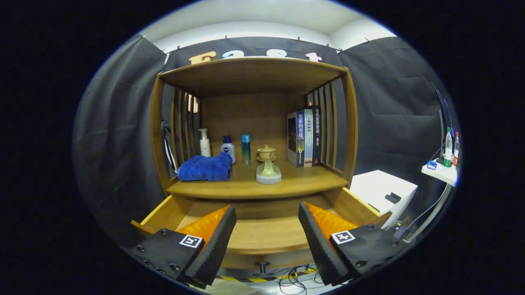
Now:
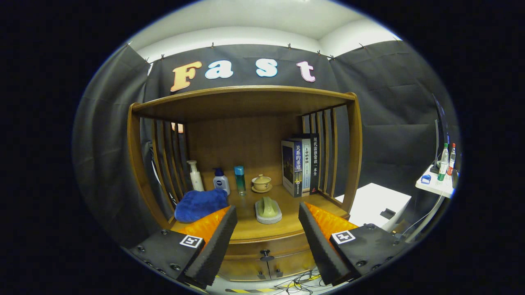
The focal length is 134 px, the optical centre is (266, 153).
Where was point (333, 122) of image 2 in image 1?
[332, 95]
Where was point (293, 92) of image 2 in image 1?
[293, 62]
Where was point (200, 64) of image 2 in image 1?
[214, 53]
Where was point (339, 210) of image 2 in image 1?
[340, 179]
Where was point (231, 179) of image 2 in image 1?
[238, 149]
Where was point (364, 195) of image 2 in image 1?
[370, 179]
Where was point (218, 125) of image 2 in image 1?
[230, 100]
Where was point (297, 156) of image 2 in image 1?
[299, 124]
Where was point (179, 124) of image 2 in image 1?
[195, 98]
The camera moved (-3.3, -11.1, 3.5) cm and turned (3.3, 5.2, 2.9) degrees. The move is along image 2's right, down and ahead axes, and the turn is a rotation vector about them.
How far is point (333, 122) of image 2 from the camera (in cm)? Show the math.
Same point in image 1: (332, 95)
Lens distortion: too large to triangulate
Depth: about 38.3 cm
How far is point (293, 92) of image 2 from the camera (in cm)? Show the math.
Same point in image 1: (293, 62)
Lens distortion: too large to triangulate
Depth: about 25.1 cm
